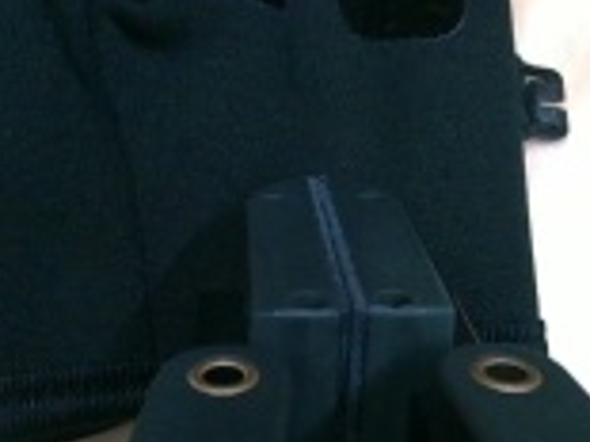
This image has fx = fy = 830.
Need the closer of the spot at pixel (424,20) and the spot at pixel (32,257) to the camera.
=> That would be the spot at pixel (32,257).
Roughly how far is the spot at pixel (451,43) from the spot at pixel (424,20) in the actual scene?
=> Just about 0.005 metres.
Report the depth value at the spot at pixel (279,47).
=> Maybe 0.113 metres.
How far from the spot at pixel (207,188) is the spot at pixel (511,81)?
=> Looks like 0.046 metres.
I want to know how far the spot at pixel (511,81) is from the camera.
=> The depth is 0.118 metres.
